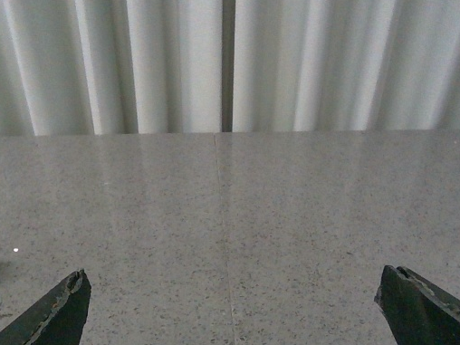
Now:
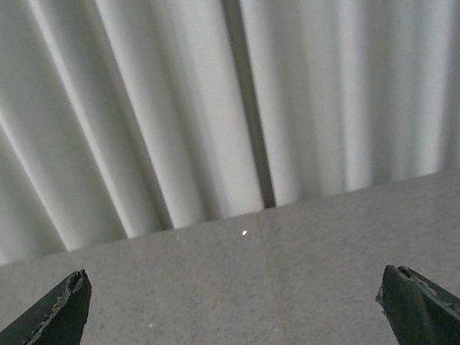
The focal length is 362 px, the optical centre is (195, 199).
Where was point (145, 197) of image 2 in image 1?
[117, 100]
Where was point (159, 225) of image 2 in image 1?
[125, 131]
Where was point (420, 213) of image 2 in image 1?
[347, 151]
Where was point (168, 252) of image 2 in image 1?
[130, 149]
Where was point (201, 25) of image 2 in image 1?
out of view
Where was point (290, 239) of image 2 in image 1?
[238, 153]
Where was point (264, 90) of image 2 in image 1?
[243, 19]
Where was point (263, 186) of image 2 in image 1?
[224, 112]
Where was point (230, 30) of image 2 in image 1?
out of view
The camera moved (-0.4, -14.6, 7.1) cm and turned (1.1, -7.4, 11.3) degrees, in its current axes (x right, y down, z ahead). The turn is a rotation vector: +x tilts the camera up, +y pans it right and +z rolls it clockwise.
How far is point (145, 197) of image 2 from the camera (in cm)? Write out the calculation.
Same point in image 1: (117, 100)
Lens distortion: small
With the camera's turn undone = (117, 100) rotated by (-1.1, 7.4, -11.3) degrees = (148, 122)
Parallax in y = 122 - 197 = -75 px
Pixels from centre = 122 - 199 = -77 px
Depth = (focal length * move down - pixels from centre * move ahead) / parallax = (362 * (-14.6) - (-77) * 7.1) / (-75) = (-5285.2 - (-546.7)) / (-75) = -4738.5 / (-75) = 63.2 cm
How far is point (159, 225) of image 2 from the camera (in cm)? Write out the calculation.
Same point in image 1: (125, 131)
Lens distortion: small
With the camera's turn undone = (125, 131) rotated by (-1.1, 7.4, -11.3) degrees = (161, 149)
Parallax in y = 149 - 225 = -76 px
Pixels from centre = 149 - 199 = -50 px
Depth = (focal length * move down - pixels from centre * move ahead) / parallax = (362 * (-14.6) - (-50) * 7.1) / (-76) = (-5285.2 - (-355)) / (-76) = -4930.2 / (-76) = 64.9 cm
